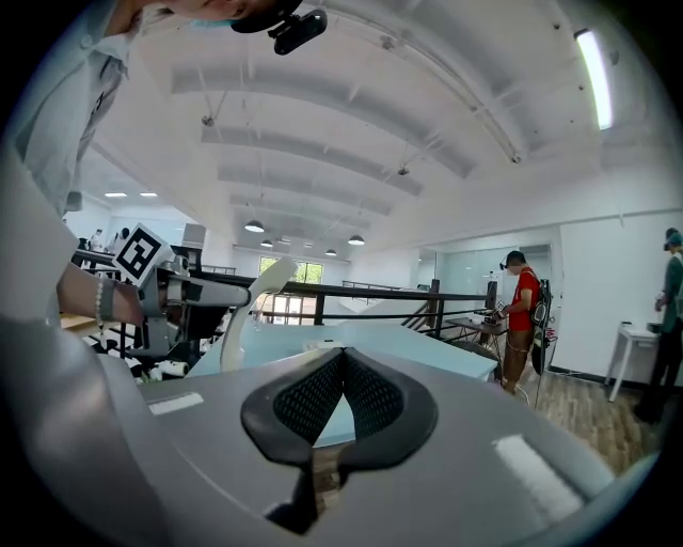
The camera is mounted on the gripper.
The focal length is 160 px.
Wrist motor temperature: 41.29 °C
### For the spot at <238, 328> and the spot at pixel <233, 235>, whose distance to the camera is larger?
The spot at pixel <233, 235>.

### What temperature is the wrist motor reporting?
41.29 °C

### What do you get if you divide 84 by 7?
12

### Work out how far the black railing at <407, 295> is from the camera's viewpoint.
4.7 ft.

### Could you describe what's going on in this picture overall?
A wide fisheye view shows a bright room with a white, beamed ceiling, with a dark gripper in the foreground near a pale blue tabletop. On the left, someone's arm is by a device carrying a black-and-white square marker. On the right, a person in a red shirt stands at a table, and another person stands near a small white table.

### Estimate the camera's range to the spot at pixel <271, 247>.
21.0 ft.

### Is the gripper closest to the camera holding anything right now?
No, nothing that I can see.

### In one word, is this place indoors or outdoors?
Indoors

